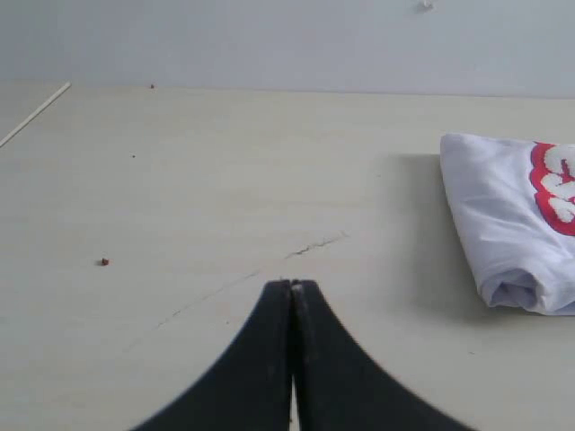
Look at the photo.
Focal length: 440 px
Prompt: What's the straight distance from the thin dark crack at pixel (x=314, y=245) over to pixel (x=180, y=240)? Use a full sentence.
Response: The distance separating the thin dark crack at pixel (x=314, y=245) and pixel (x=180, y=240) is roughly 12.1 cm.

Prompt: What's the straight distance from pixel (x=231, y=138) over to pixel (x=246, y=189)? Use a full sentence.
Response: The real-world distance between pixel (x=231, y=138) and pixel (x=246, y=189) is approximately 11.1 cm.

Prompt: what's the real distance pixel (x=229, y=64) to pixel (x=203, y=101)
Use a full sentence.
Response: The straight-line distance between pixel (x=229, y=64) and pixel (x=203, y=101) is 6.6 cm.

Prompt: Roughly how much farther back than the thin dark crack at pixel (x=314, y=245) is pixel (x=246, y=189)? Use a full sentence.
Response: Compared with the thin dark crack at pixel (x=314, y=245), pixel (x=246, y=189) is farther from the lens by 6.8 cm.

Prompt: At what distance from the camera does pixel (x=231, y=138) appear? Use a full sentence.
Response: The distance from the camera to pixel (x=231, y=138) is 54.6 cm.

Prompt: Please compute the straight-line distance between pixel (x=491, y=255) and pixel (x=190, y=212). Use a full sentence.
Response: The estimated distance from pixel (x=190, y=212) to pixel (x=491, y=255) is 26.5 cm.

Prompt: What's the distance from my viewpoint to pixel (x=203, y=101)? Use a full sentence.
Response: From where the picture was taken, pixel (x=203, y=101) is about 63.3 cm away.

